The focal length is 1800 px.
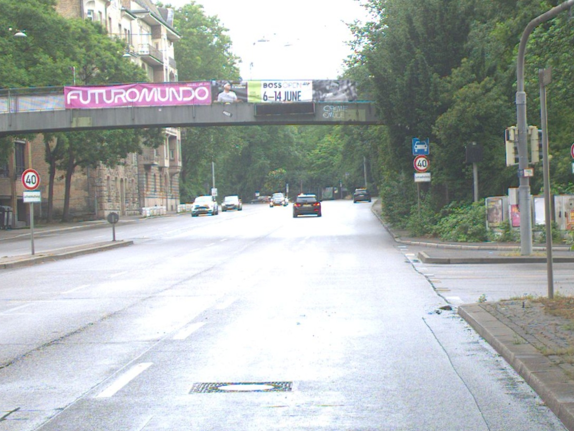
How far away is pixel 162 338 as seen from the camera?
20.2 m

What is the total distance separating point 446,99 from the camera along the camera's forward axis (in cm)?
6214

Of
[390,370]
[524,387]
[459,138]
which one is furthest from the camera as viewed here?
[459,138]

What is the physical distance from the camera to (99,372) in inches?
645

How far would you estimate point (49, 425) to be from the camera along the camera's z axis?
491 inches

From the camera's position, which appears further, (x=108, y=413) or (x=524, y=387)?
(x=524, y=387)

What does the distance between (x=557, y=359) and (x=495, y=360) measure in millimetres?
1326

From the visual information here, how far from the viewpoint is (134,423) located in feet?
41.1

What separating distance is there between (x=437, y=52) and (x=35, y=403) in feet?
161

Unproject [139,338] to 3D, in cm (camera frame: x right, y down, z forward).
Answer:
(-166, 137, 2028)

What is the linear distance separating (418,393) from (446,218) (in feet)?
159

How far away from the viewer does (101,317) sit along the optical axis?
80.3 feet

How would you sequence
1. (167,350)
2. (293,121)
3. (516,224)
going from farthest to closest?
(293,121) > (516,224) > (167,350)

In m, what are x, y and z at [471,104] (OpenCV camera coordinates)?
(6.35, -3.79, 61.82)

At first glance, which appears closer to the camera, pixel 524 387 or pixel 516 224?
pixel 524 387

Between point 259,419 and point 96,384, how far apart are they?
9.33 feet

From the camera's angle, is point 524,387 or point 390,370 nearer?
point 524,387

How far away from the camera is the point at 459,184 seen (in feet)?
204

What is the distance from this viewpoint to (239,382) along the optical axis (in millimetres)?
14952

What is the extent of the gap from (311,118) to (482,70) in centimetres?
1418

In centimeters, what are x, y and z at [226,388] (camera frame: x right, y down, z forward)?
(-50, 141, 1487)

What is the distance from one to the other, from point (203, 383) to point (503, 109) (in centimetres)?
4619

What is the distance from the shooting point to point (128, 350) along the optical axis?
18.8 m
